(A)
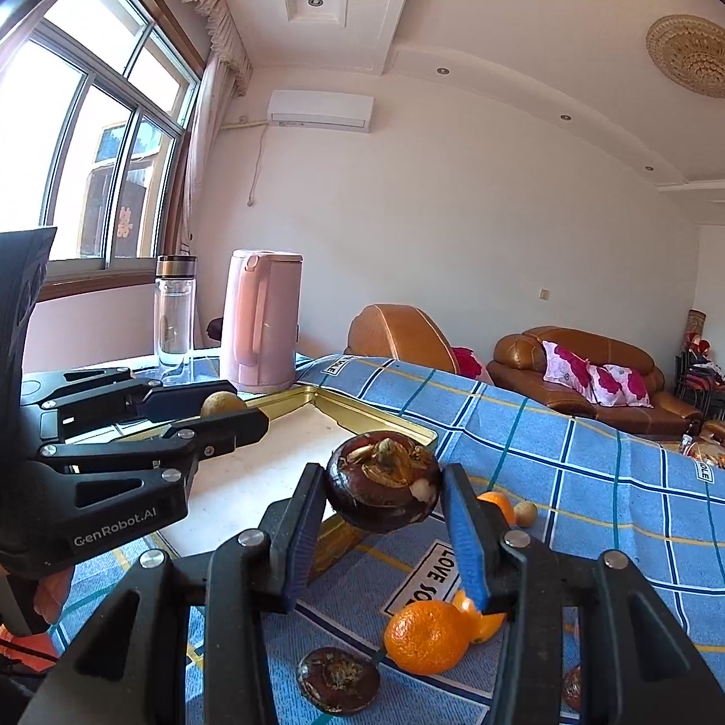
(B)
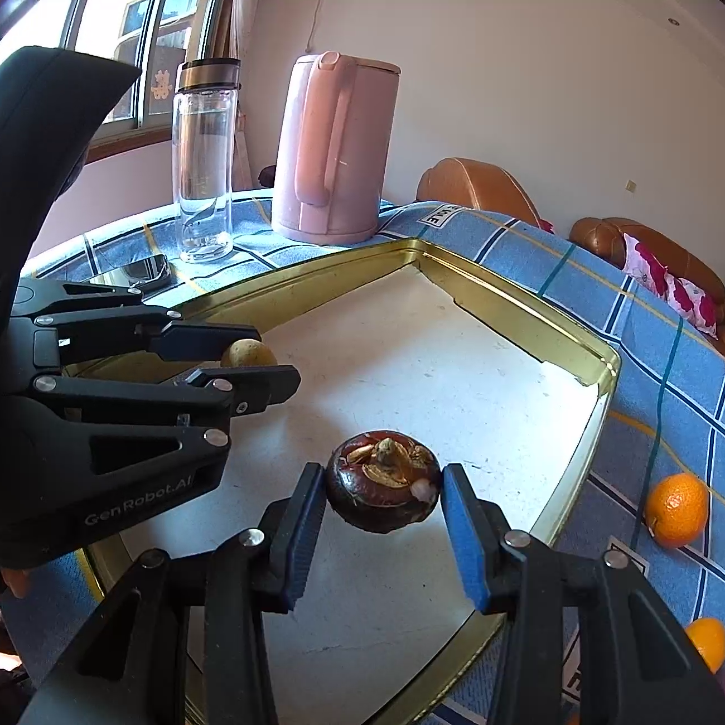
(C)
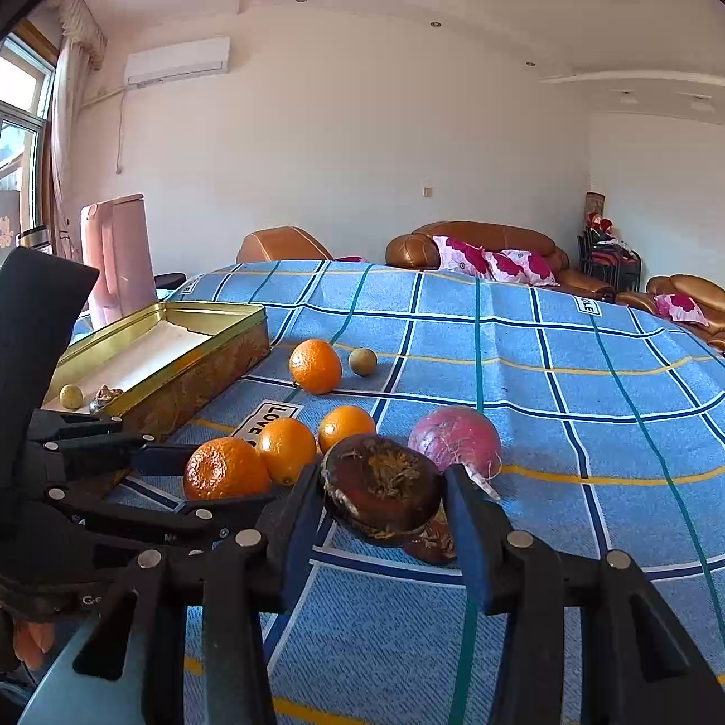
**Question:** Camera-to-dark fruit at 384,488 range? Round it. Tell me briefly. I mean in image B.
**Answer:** Somewhere near 0.10 m.

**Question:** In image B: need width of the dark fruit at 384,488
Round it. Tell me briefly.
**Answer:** Roughly 0.04 m.

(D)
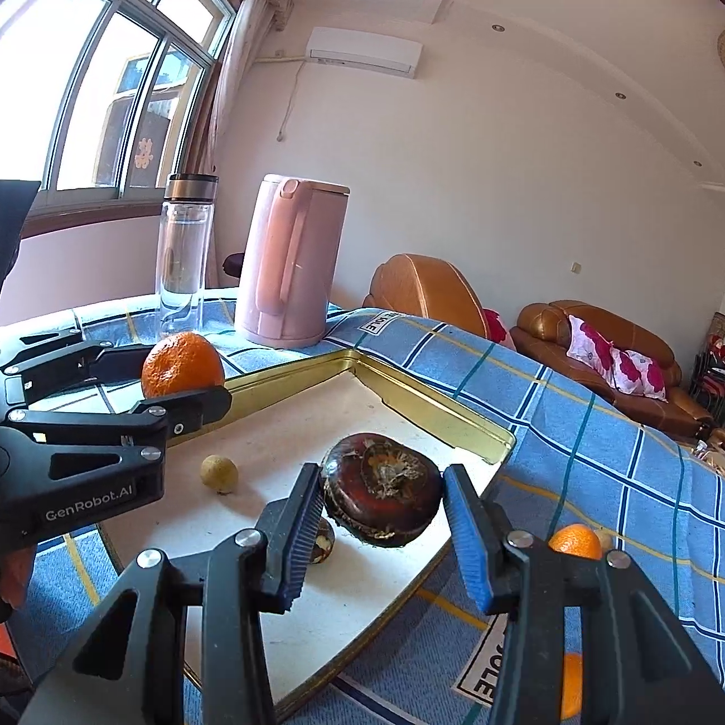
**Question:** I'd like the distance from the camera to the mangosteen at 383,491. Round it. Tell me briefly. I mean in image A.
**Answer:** Roughly 0.10 m.

